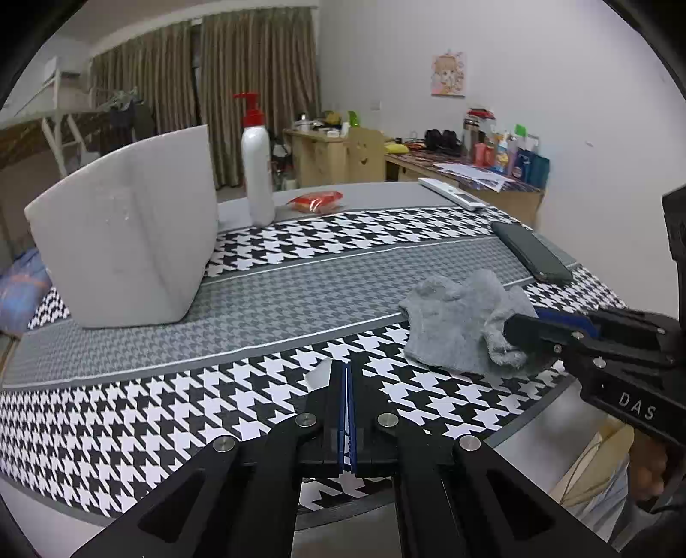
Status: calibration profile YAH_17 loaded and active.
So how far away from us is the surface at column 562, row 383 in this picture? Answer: 15.6 cm
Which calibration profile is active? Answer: Profile YAH_17
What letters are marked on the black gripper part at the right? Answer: The letters DAS are marked on it in white.
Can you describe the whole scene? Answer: A patterned table fills the foreground, holding a large white block-like object, a bottle, a packet, a cloth and a few other items. Behind it are wooden desks with clutter, a pale wall with a small picture, and long curtains. Black gripper parts reach in from the bottom and the right.
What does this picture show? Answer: It shows a table in a room with several everyday items on it, seen from behind a black gripper.
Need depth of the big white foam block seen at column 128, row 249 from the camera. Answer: 15.0 cm
